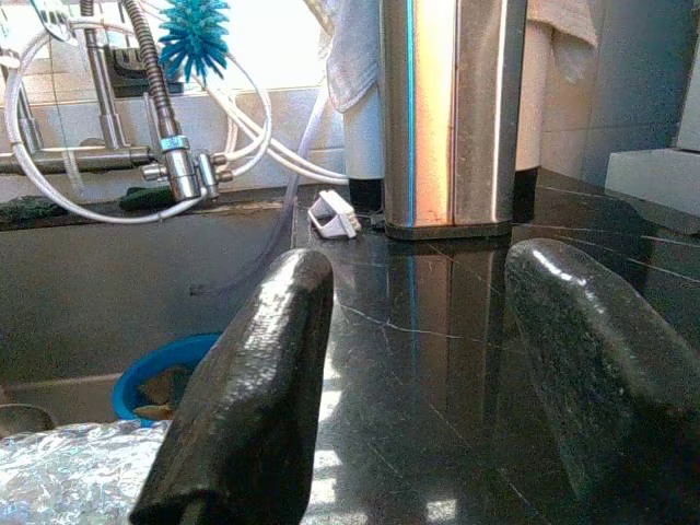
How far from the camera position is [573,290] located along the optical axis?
0.235 ft

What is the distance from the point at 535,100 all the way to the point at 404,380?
1.151 ft

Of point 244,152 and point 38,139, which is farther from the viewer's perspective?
point 38,139

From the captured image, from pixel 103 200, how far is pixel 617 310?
58.8cm

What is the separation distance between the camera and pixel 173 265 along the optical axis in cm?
53.5

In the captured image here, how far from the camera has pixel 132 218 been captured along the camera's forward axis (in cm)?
49.3

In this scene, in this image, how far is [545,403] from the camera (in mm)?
79

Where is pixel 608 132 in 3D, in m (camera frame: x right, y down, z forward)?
(0.355, -0.165, 0.590)

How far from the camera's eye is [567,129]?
583 mm

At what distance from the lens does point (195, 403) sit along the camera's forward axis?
2.23 inches

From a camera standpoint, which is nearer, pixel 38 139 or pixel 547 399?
pixel 547 399

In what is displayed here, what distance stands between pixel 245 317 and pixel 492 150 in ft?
1.033

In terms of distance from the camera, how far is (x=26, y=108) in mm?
492

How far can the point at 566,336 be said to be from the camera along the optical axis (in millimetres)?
71

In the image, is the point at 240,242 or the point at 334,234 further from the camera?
the point at 240,242

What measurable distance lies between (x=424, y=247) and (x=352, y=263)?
0.063 meters

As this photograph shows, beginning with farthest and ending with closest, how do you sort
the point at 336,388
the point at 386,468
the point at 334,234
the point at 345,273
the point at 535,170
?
the point at 535,170
the point at 334,234
the point at 345,273
the point at 336,388
the point at 386,468

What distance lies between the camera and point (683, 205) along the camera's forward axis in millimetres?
436

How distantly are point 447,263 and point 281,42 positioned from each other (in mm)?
404

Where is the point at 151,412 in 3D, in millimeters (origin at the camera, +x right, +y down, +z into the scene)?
(-217, 175, 476)

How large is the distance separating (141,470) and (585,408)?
0.126 metres

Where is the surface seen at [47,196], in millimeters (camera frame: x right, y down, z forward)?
(-340, -65, 489)

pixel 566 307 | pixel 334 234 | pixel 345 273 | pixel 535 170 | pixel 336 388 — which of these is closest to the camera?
pixel 566 307
